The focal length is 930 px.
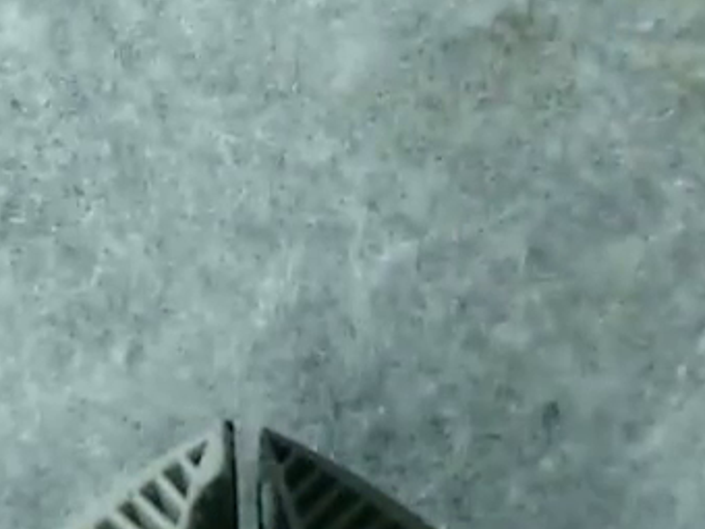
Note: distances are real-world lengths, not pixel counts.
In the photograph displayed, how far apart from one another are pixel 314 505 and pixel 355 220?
2.60 inches

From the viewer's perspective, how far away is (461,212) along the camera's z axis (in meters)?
0.168

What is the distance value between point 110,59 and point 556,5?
8.3 centimetres

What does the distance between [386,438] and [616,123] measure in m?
0.071

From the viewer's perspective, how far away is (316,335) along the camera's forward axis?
0.532ft

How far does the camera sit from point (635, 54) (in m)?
0.176

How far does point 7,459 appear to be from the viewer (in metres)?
0.156

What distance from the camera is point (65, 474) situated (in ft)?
0.511

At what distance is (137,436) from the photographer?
157mm

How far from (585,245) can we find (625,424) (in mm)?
32

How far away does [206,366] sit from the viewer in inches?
6.32

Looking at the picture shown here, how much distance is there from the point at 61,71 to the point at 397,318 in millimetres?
77

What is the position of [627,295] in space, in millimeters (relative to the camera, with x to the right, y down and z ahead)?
(48, 6, 164)

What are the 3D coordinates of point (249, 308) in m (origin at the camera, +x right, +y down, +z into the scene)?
(-0.018, 0.008, 0.163)

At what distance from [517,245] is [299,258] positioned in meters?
0.039

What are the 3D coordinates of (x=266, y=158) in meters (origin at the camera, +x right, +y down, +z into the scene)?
(-0.016, -0.019, 0.171)

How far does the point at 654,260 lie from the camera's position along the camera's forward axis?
0.544ft

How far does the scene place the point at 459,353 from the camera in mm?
161
